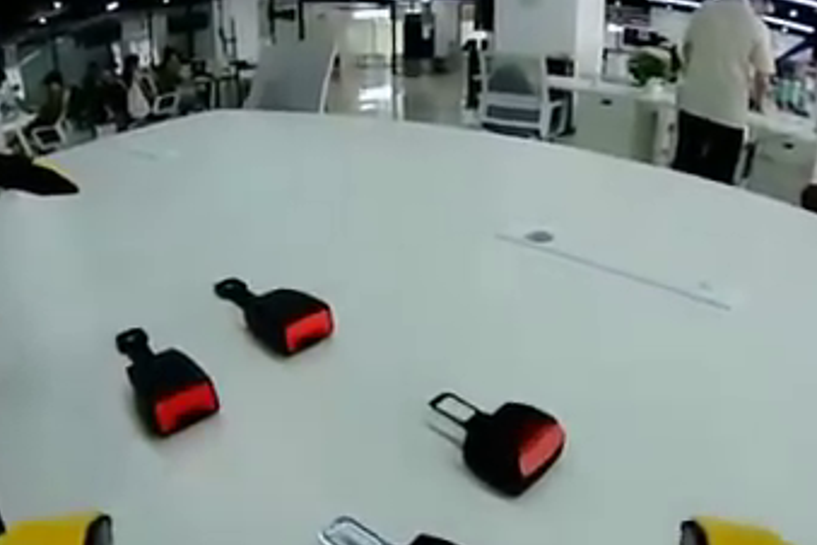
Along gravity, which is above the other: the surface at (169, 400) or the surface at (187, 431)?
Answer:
surface at (169, 400)
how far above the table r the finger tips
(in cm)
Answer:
11.4
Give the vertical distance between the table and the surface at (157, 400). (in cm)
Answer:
2.8
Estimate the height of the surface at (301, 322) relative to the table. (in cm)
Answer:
2.6
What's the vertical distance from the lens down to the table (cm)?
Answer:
22.9
